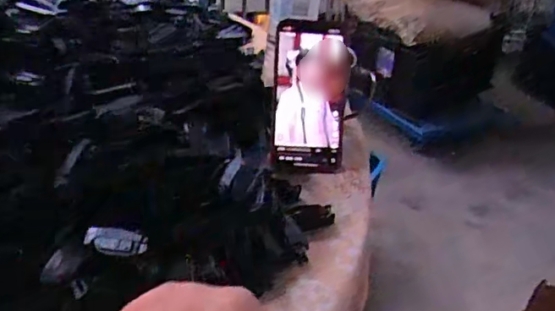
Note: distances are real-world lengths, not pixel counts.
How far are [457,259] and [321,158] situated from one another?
118.9 cm

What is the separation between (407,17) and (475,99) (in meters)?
0.323

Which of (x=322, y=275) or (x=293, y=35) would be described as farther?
(x=293, y=35)

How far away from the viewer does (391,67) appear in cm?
162.5

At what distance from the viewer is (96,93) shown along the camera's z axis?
45.1 cm

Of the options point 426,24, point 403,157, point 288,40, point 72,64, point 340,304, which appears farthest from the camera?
point 403,157

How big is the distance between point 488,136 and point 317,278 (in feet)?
4.132

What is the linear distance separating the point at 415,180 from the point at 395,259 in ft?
0.913

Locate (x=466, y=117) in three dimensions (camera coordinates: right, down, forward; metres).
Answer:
(0.570, -0.116, 1.535)

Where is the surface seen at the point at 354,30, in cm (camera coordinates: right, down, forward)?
(25.1, -40.8, 166.7)

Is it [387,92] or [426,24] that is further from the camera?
[387,92]

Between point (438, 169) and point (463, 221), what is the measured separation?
173 millimetres

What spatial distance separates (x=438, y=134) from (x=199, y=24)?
1059mm

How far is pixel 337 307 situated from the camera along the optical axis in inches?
15.73

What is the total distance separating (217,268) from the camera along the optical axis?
38.4 cm

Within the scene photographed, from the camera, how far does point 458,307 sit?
1564mm

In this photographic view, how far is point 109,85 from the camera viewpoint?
467mm

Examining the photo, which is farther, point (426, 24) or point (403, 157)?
point (403, 157)

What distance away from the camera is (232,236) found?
1.323 ft

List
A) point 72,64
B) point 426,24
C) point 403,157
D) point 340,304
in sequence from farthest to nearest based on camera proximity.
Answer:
point 403,157
point 426,24
point 72,64
point 340,304

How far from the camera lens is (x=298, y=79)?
0.529m

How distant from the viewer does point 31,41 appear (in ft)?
1.508

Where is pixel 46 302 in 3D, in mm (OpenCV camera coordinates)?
(-151, 96, 331)
